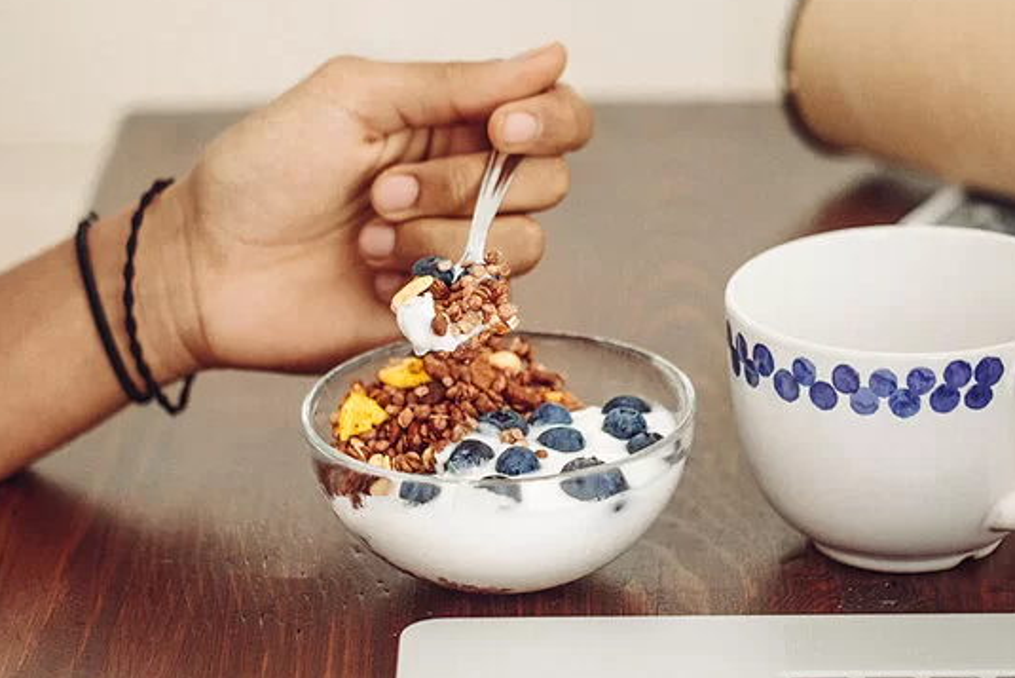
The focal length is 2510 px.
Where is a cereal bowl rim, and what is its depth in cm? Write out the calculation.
Position in the image: (475, 483)
Endpoints: (304, 426), (695, 392)
Size in the image = sqrt((695 - 304)**2 + (426 - 392)**2) = 392 px
Physical size ~ 12.4 cm
Distance = focal length * physical size / size in the image = 2510 * 12.4 / 392 = 79.4 cm
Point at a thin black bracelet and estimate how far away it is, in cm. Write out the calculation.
Position in the image: (131, 308)
Endpoints: (143, 194), (164, 409)
Size in the image = sqrt((164 - 143)**2 + (409 - 194)**2) = 216 px
Physical size ~ 7.9 cm
Distance = focal length * physical size / size in the image = 2510 * 7.9 / 216 = 91.8 cm
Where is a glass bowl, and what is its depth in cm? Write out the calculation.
Position in the image: (511, 508)
Endpoints: (332, 511), (689, 447)
Size in the image = sqrt((689 - 332)**2 + (511 - 447)**2) = 363 px
Physical size ~ 11.0 cm
Distance = focal length * physical size / size in the image = 2510 * 11.0 / 363 = 76.1 cm
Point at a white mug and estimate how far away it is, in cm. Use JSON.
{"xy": [917, 390], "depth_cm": 74.0}
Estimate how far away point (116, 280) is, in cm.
94.6
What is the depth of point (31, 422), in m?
0.892
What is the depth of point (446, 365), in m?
0.801
